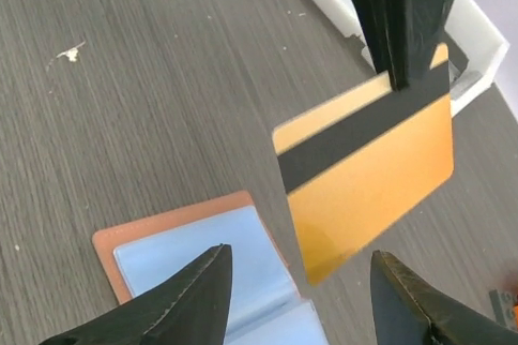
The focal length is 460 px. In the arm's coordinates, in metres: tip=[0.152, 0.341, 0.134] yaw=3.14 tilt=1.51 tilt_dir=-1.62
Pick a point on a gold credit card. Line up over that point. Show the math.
Gold credit card: at (367, 178)
Where the gripper would land: (295, 258)
Offset right in the image: about 0.011 m
Offset up in the image: about 0.022 m
Image right, in the arm's axes = (cos(yaw), sin(yaw)) = (cos(3.14), sin(3.14)) = (-1.000, 0.002)
Image up, in the arm's axes = (-sin(yaw), cos(yaw)) = (-0.002, -1.000)
Move = offset right * image right + offset up * image up = 0.011 * (-1.000, 0.002) + 0.022 * (-0.002, -1.000) = (-0.011, -0.022) m
Goal = tip + move = (0.152, 0.341) + (-0.011, -0.022) = (0.141, 0.319) m
Length of the move = sqrt((-0.011)^2 + (-0.022)^2) = 0.025 m
Lined up already (within 0.02 m)? 0.025 >= 0.02, so no
